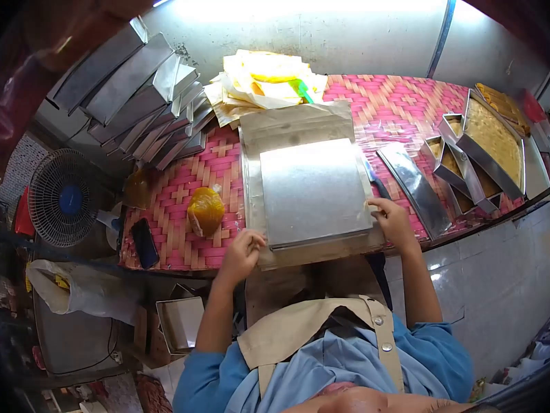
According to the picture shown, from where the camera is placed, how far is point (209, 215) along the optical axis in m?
0.476

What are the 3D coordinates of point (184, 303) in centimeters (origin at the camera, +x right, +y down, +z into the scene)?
(-37.4, 39.9, 74.1)

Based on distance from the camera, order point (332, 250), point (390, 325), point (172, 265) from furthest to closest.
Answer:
point (172, 265) → point (332, 250) → point (390, 325)

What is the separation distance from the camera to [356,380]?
0.143 metres

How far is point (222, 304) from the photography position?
0.367 m

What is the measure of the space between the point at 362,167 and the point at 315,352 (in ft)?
1.446

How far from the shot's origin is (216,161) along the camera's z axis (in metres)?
0.590

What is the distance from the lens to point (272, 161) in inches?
19.32

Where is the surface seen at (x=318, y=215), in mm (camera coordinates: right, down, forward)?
(91, 19, 436)

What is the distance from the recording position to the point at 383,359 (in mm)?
182

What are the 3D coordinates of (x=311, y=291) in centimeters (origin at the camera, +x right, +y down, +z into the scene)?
(9.8, 23.0, 53.5)

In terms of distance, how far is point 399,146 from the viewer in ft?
1.673

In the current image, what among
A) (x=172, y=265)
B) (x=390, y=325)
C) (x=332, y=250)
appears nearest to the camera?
(x=390, y=325)

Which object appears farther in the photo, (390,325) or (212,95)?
(212,95)

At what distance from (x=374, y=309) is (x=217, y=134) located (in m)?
0.618

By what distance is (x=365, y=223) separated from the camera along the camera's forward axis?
408 millimetres

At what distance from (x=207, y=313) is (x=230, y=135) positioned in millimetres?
491

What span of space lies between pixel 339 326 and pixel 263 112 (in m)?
0.514

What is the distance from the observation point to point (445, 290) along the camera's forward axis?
89.9cm

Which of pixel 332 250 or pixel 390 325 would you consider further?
pixel 332 250

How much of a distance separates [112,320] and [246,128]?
59.66 inches

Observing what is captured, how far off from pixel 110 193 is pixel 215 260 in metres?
1.134
